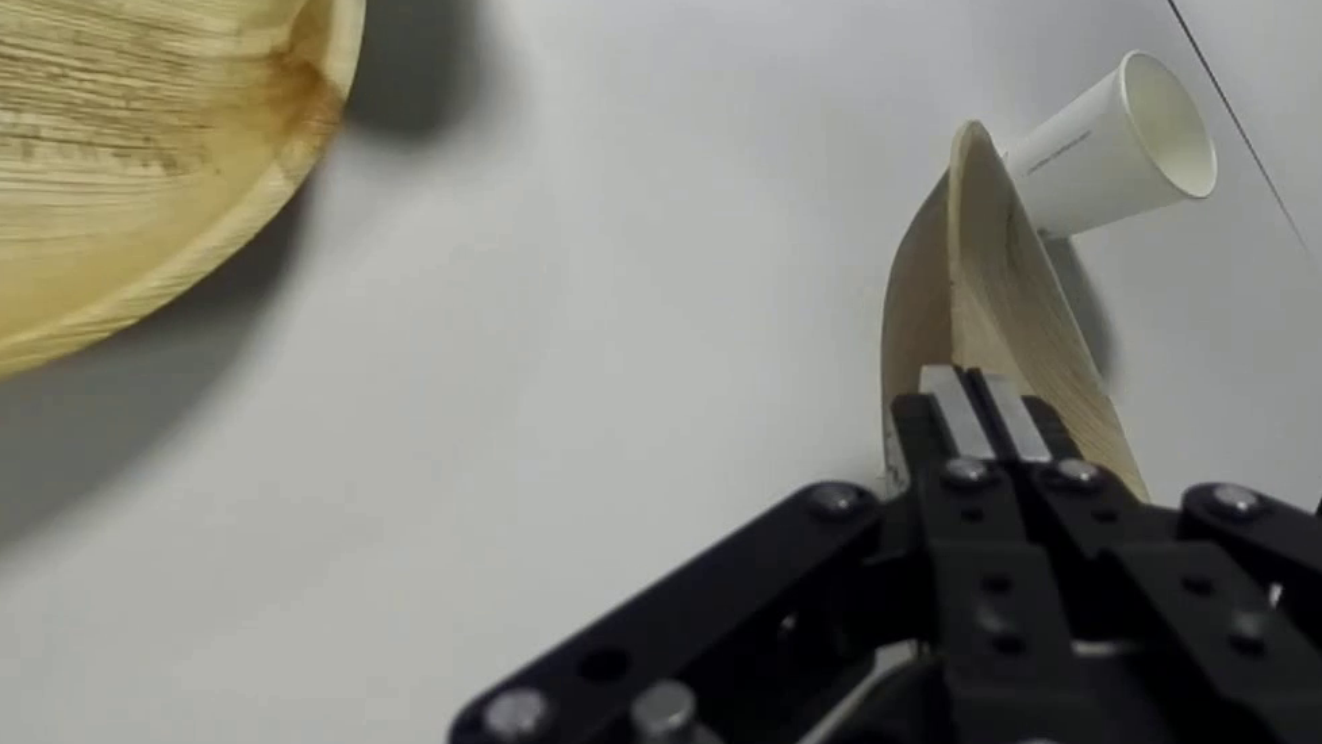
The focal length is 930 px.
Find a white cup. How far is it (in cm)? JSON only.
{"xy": [1114, 158], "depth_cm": 44.3}
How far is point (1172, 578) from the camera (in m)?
0.10
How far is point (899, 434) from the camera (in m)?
0.14
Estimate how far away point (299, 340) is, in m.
0.26
